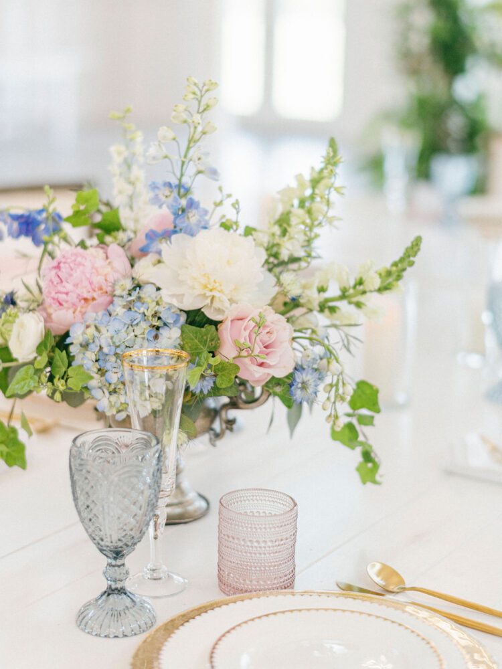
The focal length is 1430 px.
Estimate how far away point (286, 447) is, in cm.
172.1
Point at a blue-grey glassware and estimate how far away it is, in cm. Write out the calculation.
Location: (116, 519)
Endpoints: (116, 431), (116, 635)
Span in pixels = 635 - 431 = 204 px
Actual span ~ 16.8 cm
Depth = focal length * actual span / span in pixels = 1430 * 16.8 / 204 = 117.8 cm
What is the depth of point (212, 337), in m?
1.339
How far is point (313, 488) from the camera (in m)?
1.573
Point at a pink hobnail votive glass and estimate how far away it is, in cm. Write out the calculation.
Location: (256, 541)
Endpoints: (252, 591), (261, 489)
Span in pixels = sqrt((261 - 252)**2 + (591 - 489)**2) = 102 px
Actual span ~ 9.1 cm
Depth = focal length * actual span / span in pixels = 1430 * 9.1 / 102 = 127.6 cm
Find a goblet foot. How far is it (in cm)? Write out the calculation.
Location: (116, 615)
Endpoints: (77, 617), (154, 613)
Span in pixels = sqrt((154 - 77)**2 + (617 - 613)**2) = 77 px
Actual span ~ 6.7 cm
Depth = focal length * actual span / span in pixels = 1430 * 6.7 / 77 = 124.4 cm
